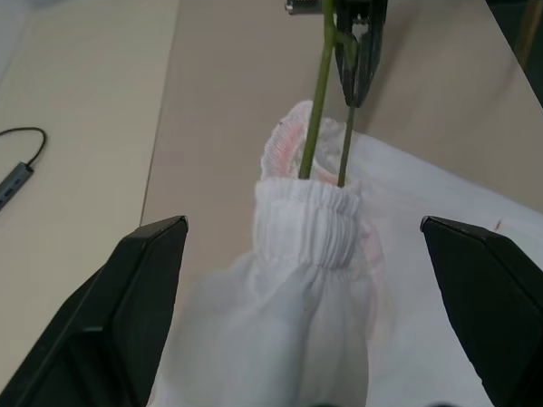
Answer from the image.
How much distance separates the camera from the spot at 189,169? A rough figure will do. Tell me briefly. Estimated at 37 centimetres.
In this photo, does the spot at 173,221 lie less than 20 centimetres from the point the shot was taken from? Yep
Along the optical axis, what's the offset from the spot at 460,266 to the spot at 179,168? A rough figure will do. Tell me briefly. by 29 centimetres
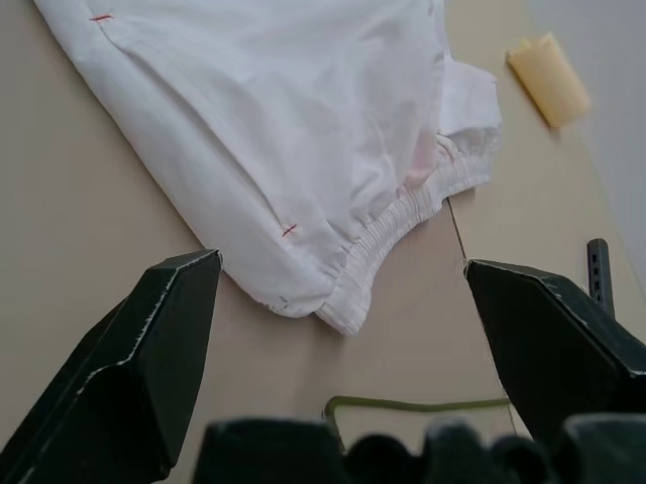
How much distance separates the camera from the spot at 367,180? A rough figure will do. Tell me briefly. Estimated at 22 centimetres.
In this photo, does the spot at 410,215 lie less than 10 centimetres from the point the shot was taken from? Nope
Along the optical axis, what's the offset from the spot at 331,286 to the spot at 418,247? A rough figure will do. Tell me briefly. by 7 centimetres
